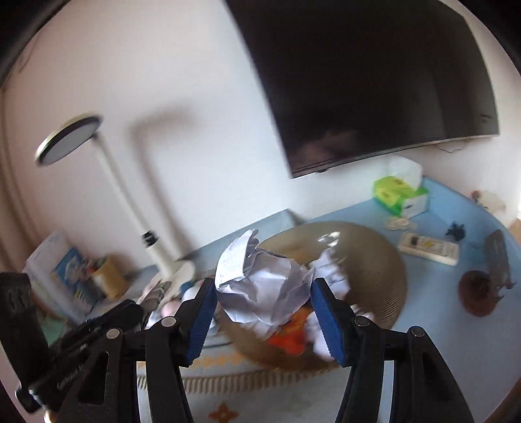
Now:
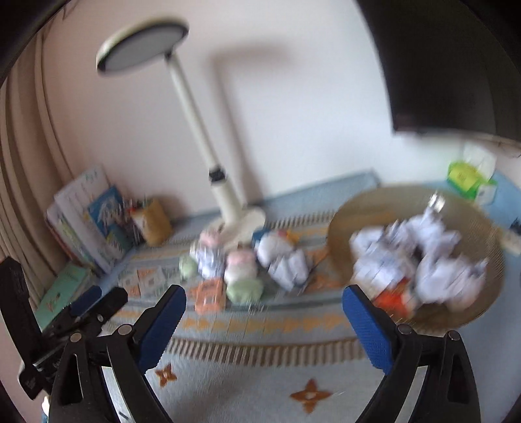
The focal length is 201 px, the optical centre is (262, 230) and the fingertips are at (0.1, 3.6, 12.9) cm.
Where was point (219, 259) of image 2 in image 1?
[158, 310]
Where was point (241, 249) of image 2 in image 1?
[173, 300]
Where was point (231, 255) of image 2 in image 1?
[166, 306]
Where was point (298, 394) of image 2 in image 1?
[215, 415]
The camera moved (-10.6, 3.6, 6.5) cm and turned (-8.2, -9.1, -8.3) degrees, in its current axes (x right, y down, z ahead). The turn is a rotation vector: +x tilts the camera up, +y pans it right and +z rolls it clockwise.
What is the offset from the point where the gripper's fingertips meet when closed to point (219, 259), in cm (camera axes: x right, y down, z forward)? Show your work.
Same point in image 1: (158, 310)
Lens distortion: too large to triangulate
Estimated depth: about 33.3 cm
Right of the camera: about -7.3 cm
Down from the camera: about 5.0 cm
Offset = (right, down, depth) - fingertips = (-7.3, 5.0, 33.3) - (0.1, 3.6, 12.9) = (-7.4, 1.4, 20.4) cm
Between the fingers? no
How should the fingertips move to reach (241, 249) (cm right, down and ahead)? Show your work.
Same point in image 1: (173, 300)
Lens distortion: too large to triangulate
Estimated depth: about 35.6 cm
Right of the camera = (x - centre x) * depth / focal length = (241 - 262) * 35.6 / 201 = -3.7 cm
Down from the camera = (y - centre y) * depth / focal length = (249 - 230) * 35.6 / 201 = 3.4 cm
Offset = (right, down, depth) - fingertips = (-3.7, 3.4, 35.6) - (0.1, 3.6, 12.9) = (-3.8, -0.2, 22.7) cm
Between the fingers? no
